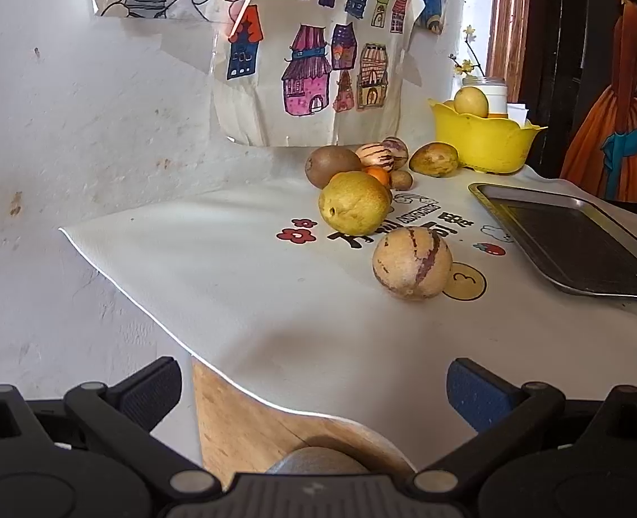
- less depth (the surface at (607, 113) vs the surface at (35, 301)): surface at (35, 301)
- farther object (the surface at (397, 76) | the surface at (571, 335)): surface at (397, 76)
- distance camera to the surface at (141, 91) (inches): 13
